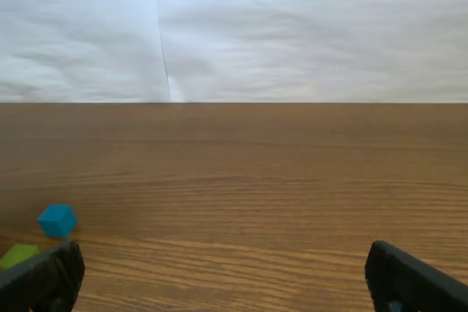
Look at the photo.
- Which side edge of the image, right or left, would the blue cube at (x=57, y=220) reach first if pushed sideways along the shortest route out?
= left
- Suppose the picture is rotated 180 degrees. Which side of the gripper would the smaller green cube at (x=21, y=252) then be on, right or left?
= right
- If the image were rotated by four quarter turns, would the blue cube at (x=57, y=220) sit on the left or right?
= left
